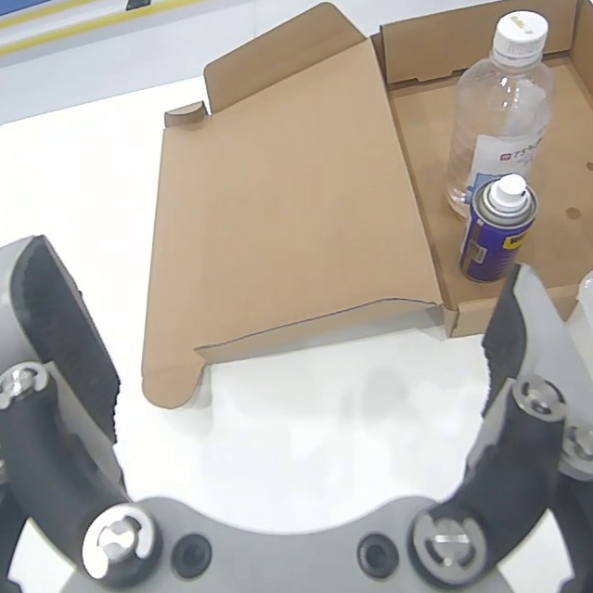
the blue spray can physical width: 4.0 cm.
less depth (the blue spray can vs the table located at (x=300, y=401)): The blue spray can.
